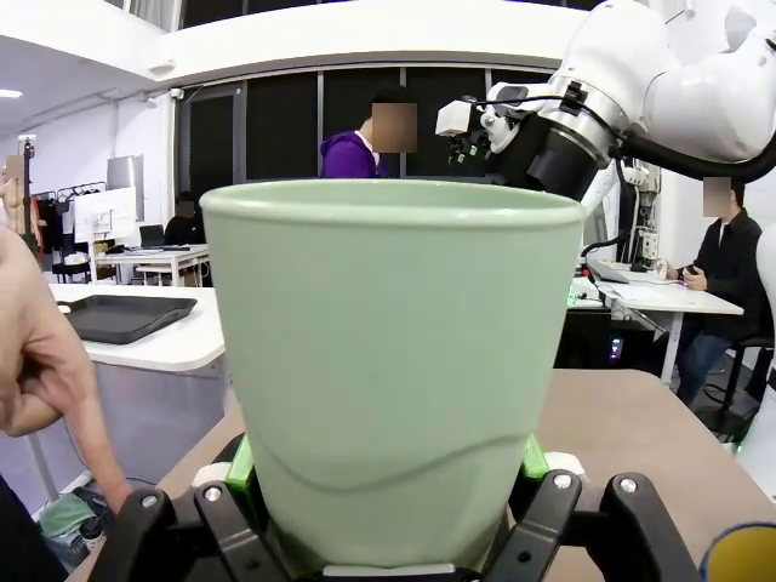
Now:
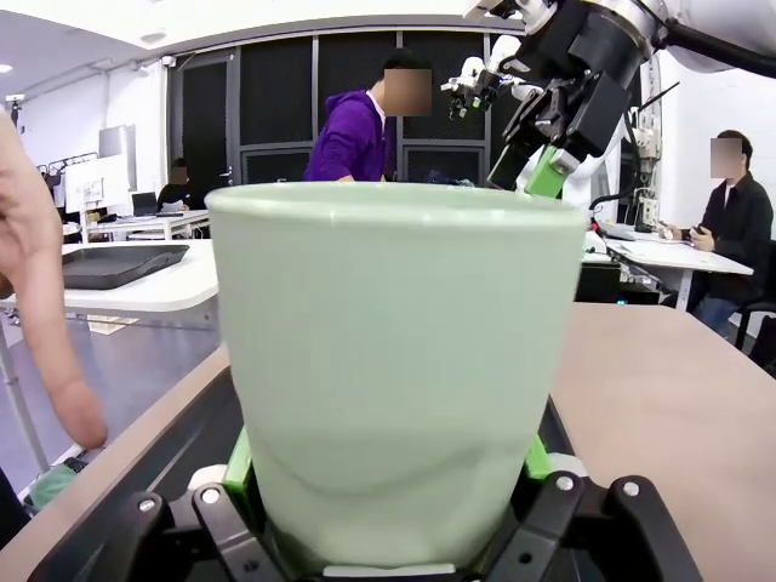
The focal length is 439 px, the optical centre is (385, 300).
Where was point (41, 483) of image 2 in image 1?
[50, 510]
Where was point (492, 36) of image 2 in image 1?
[494, 73]
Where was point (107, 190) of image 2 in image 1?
[115, 222]
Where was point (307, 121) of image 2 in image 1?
[312, 158]
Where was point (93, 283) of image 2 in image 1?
[108, 338]
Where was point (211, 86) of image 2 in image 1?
[218, 119]
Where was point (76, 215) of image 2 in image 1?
[85, 245]
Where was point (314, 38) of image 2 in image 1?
[319, 73]
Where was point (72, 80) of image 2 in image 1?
[81, 108]
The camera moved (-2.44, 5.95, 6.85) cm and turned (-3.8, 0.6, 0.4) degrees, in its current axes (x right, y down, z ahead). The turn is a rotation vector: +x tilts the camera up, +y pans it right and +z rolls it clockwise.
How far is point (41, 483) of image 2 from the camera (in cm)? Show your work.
In image 1: (50, 510)
Lens distortion: too large to triangulate
Estimated depth ≈ 109.1 cm
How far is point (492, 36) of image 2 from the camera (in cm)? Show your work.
In image 1: (494, 73)
Lens distortion: too large to triangulate
Estimated depth ≈ 391.6 cm
